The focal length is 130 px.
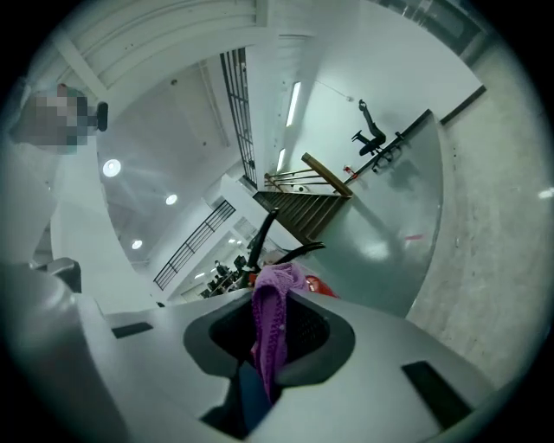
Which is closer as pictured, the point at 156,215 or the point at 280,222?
the point at 280,222

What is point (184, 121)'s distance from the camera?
331.5 cm

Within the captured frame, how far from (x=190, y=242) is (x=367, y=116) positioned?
22.961ft

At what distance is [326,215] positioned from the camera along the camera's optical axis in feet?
7.58

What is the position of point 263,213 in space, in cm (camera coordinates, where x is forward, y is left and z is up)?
(219.2, 17.9, 18.8)

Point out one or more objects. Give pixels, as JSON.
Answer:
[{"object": "cloth", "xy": [273, 317]}]

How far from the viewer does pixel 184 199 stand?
5.39 m

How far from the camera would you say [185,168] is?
4.76m

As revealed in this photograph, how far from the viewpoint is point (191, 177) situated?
17.250 feet

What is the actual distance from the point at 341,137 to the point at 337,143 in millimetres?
217

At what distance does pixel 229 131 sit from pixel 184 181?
10.029 feet

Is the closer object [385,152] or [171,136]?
[385,152]

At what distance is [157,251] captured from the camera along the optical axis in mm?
4979

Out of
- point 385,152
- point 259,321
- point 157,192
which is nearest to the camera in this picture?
point 259,321

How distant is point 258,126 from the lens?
2.47 m

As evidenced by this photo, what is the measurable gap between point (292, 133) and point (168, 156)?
4449 mm

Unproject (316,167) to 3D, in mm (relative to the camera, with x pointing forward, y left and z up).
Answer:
(2336, -810, 1098)

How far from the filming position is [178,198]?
5.16m
